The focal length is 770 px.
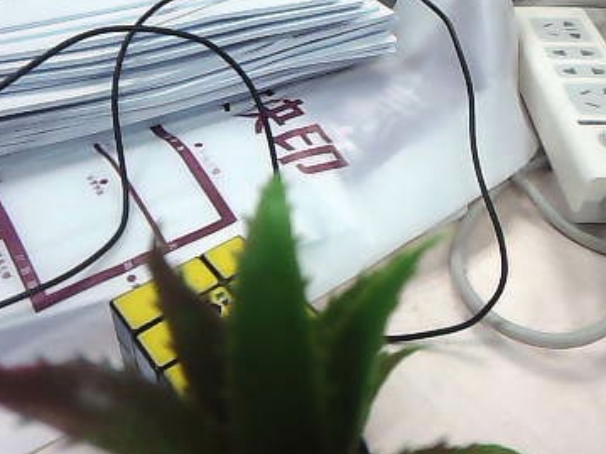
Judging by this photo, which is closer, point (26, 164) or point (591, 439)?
point (591, 439)

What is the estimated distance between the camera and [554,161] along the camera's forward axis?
15.47 inches

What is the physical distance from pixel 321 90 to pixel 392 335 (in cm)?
15.1

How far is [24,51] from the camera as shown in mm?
383

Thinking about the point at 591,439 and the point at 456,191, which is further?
the point at 456,191

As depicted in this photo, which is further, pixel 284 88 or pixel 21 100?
pixel 284 88

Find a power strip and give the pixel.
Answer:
(598, 112)

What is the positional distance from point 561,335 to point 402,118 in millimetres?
139

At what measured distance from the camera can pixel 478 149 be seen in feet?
1.251

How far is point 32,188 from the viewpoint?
38.1cm

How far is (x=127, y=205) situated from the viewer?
1.207 ft

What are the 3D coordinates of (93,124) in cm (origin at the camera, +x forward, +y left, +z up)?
(39.2, 10.5, 5.2)

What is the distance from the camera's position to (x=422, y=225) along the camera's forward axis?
36.4 centimetres

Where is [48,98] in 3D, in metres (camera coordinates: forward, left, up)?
(0.378, 0.123, 0.062)

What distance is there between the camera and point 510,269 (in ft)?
1.232

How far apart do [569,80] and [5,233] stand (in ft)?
0.996

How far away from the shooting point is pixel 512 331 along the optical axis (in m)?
0.341

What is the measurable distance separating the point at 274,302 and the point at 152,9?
343 mm
